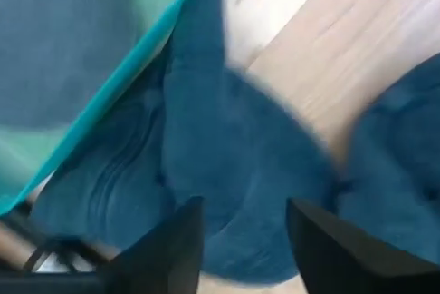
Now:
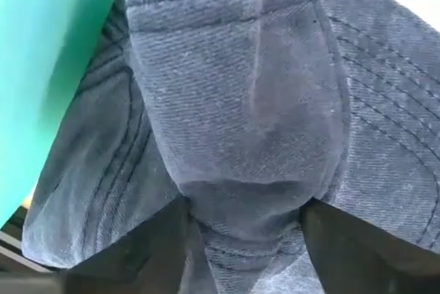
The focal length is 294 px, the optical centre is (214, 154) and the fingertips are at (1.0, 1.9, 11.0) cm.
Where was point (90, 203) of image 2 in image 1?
[100, 174]
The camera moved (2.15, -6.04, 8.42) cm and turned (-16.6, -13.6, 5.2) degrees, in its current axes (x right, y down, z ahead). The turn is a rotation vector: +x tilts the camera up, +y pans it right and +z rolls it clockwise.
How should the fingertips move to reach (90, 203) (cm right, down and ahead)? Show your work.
Same point in image 1: (100, 174)
Lens distortion: small
Corrected for the turn = (100, 174) rotated by (16.6, 13.6, -5.2) degrees = (172, 96)
Disparity in y = 96 - 203 = -107 px
Pixels from centre = 96 - 154 = -58 px
Depth = (focal length * move down - pixels from centre * move ahead) / disparity = (294 * (-6.04) - (-58) * 8.42) / (-107) = (-1775.76 - (-488.36)) / (-107) = -1287.4 / (-107) = 12.0 cm
Right of the camera = (x - centre x) * depth / focal length = (90 - 214) * 12.0 / 294 = -5.1 cm
Down from the camera = (y - centre y) * depth / focal length = (203 - 154) * 12.0 / 294 = 2.0 cm
Offset = (right, down, depth) - fingertips = (-5.1, 2.0, 12.0) - (1.0, 1.9, 11.0) = (-6.1, 0.1, 1.0) cm
Would closing now pinch that exact spot? no
